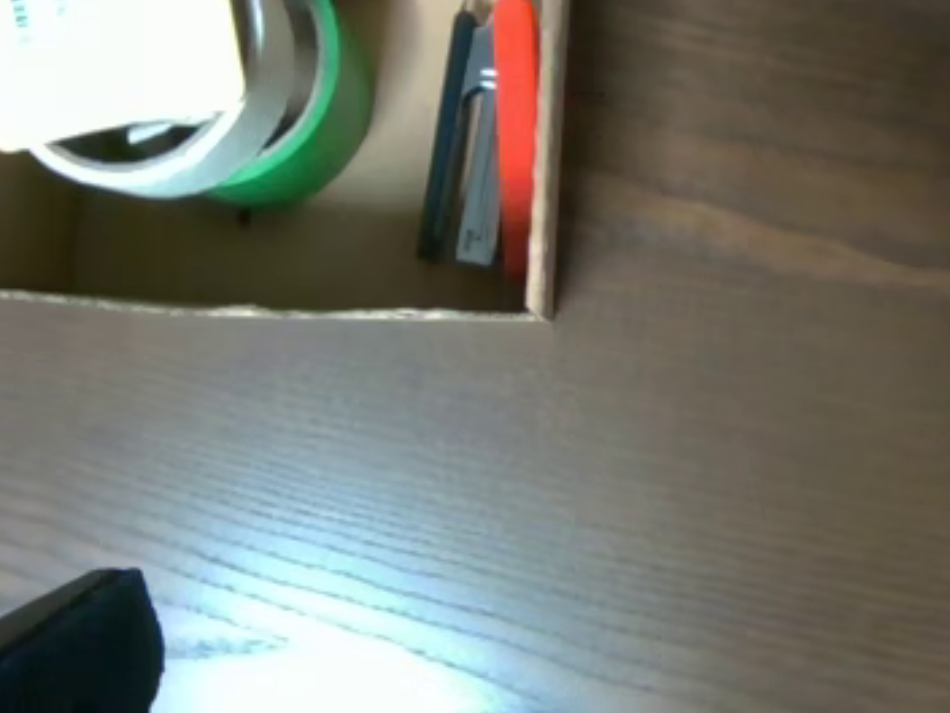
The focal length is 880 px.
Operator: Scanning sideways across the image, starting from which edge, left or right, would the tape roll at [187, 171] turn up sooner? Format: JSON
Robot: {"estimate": "left"}
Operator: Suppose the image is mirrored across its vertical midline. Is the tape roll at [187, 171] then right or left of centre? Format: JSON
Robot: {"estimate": "right"}
